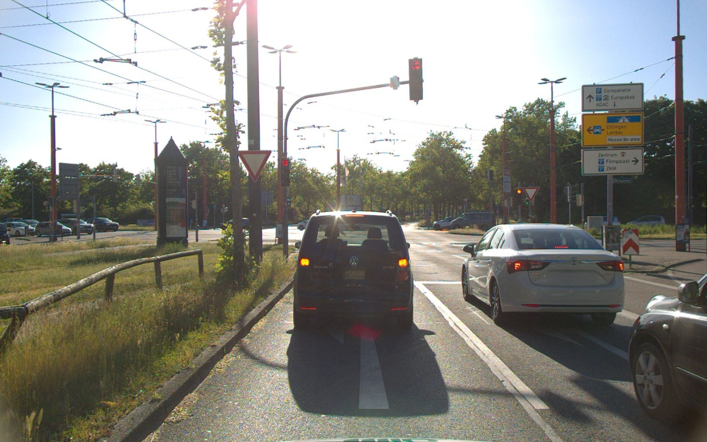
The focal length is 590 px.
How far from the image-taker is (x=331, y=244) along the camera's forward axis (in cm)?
965

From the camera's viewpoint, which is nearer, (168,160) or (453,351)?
(453,351)

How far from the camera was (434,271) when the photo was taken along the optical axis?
711 inches

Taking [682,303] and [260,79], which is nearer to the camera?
[682,303]

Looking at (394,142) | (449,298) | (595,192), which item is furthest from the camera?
(595,192)

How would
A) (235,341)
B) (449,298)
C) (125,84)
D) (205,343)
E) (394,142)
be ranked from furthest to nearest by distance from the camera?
1. (394,142)
2. (125,84)
3. (449,298)
4. (235,341)
5. (205,343)

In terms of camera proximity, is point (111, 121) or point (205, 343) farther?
point (111, 121)

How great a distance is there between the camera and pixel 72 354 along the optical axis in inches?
197

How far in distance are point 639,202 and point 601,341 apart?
69497mm

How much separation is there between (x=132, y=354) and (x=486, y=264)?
581 cm

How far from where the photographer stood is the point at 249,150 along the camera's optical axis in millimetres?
14538

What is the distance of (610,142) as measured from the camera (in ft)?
73.3

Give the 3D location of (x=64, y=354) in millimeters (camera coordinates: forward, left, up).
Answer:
(5112, 2539, -1125)

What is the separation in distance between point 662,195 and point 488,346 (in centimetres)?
6741

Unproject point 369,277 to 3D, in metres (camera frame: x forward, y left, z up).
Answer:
(8.04, -0.14, -0.77)

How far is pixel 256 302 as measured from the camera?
9.88 m

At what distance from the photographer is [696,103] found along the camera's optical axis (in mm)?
66013

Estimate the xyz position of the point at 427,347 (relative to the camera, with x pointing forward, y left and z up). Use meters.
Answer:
(7.34, -0.84, -1.54)

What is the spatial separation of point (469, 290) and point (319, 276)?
14.7 ft

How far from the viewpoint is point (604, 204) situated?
7223 centimetres

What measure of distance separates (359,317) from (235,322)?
1.78 meters

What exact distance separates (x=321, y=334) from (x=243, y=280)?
4591 mm

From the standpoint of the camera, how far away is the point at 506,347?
7.29 m
